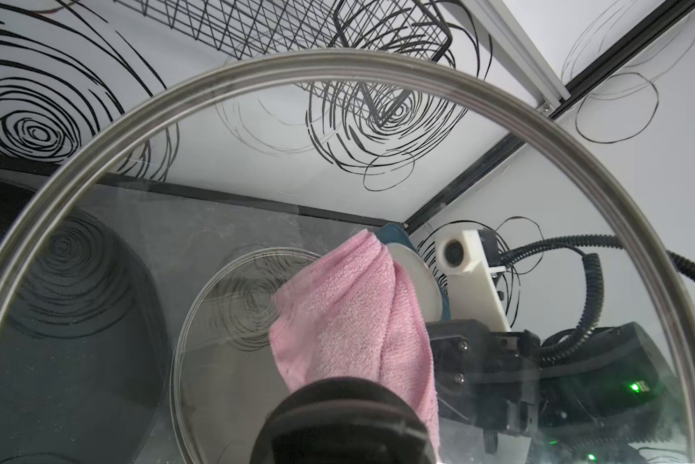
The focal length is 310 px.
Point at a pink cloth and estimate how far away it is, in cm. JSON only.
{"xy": [348, 327], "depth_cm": 20.2}
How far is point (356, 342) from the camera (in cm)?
19.9
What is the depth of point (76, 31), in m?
0.322
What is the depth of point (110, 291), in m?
0.320
